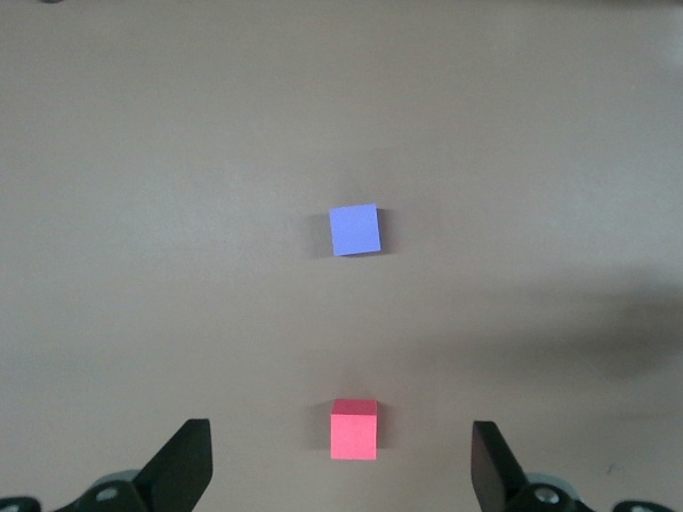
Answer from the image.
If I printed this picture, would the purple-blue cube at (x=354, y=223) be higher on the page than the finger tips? yes
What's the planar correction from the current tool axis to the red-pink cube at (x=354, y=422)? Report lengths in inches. left 0.4 in, down 6.4 in
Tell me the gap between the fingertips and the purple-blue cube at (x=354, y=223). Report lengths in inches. about 16.7 in
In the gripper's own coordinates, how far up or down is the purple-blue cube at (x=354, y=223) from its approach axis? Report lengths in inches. up 3.8 in
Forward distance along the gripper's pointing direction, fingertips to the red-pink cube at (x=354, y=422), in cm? about 40.6 cm
